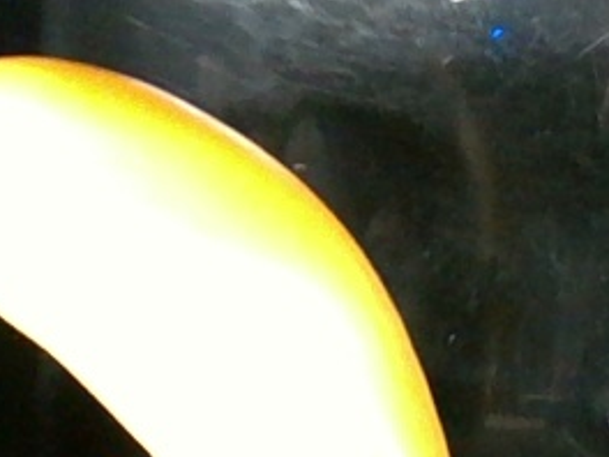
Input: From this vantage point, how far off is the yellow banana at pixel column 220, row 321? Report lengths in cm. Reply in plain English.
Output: In camera coordinates, the yellow banana at pixel column 220, row 321 has a depth of 9.8 cm.
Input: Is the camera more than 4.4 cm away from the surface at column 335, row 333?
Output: Yes.
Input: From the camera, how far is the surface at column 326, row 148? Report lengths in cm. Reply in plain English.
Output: From where the picture was taken, the surface at column 326, row 148 is about 20.8 cm away.
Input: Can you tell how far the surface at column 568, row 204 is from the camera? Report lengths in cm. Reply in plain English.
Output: Measured from the camera, the surface at column 568, row 204 is 20.0 cm away.
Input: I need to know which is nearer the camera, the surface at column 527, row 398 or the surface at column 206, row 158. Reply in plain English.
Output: Between the surface at column 527, row 398 and the surface at column 206, row 158, the one that comes first in depth is the surface at column 206, row 158.
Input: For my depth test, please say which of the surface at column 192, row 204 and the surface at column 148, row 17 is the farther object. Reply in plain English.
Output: In terms of distance to the camera, between the surface at column 192, row 204 and the surface at column 148, row 17 the larger belongs to the surface at column 148, row 17.
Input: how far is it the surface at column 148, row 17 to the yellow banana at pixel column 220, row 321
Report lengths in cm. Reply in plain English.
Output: Straight-line distance, the surface at column 148, row 17 to the yellow banana at pixel column 220, row 321: 12.5 cm.
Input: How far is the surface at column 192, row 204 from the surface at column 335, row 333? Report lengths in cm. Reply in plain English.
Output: Taking depth into account, the surface at column 192, row 204 and the surface at column 335, row 333 are 2.1 cm apart.
